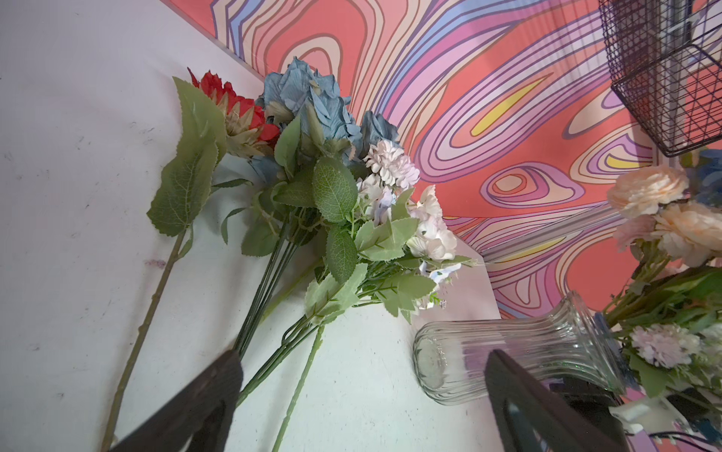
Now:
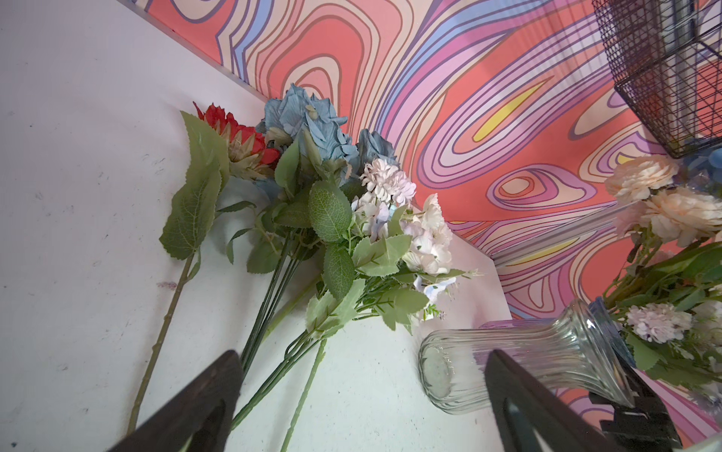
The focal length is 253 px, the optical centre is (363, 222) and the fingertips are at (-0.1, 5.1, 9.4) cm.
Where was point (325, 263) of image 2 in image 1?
[328, 245]
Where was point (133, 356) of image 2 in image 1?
[116, 338]
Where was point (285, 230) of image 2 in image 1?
[284, 211]
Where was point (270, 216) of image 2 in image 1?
[268, 195]
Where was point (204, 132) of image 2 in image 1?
[199, 101]
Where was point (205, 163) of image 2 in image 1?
[198, 135]
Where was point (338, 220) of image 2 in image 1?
[343, 200]
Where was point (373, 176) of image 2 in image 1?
[378, 157]
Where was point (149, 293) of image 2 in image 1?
[135, 271]
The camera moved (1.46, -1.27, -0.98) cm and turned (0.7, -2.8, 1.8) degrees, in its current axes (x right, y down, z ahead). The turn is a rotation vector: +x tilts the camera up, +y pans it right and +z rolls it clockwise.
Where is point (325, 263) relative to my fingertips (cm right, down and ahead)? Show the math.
Match in image 1: (328, 245)
Lens distortion: small
Without the rotation = (328, 245) rotated by (-0.7, 2.8, -1.8) degrees = (341, 249)
Disparity in x = 341 - 325 = 16 px
Pixels from centre = 341 - 363 = -22 px
Depth = (focal length · move right - pixels from centre · move ahead) / disparity = (253 · 1.46 - (-22) · (-0.98)) / 16 = (369.38 - 21.56) / 16 = 347.82 / 16 = 21.7 cm
Right of the camera ≈ -3.3 cm
Down from the camera ≈ 3.3 cm
Offset = (right, down, depth) - fingertips = (-3.3, 3.3, 21.7) - (-0.1, 5.1, 9.4) = (-3.2, -1.8, 12.3) cm
Would the fingertips close on that exact spot? no
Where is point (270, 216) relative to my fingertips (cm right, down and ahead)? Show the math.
Match in image 1: (268, 195)
Lens distortion: small, but non-square pixels can throw off triangulation
Depth by eye ≈ 25.1 cm
Right of the camera = (x - centre x) · depth / focal length = (270 - 363) · 25.1 / 253 = -9.2 cm
Down from the camera = (y - centre y) · depth / focal length = (216 - 222) · 25.1 / 253 = -0.6 cm
Offset = (right, down, depth) - fingertips = (-9.2, -0.6, 25.1) - (-0.1, 5.1, 9.4) = (-9.1, -5.7, 15.7) cm
Would the fingertips close on that exact spot? no
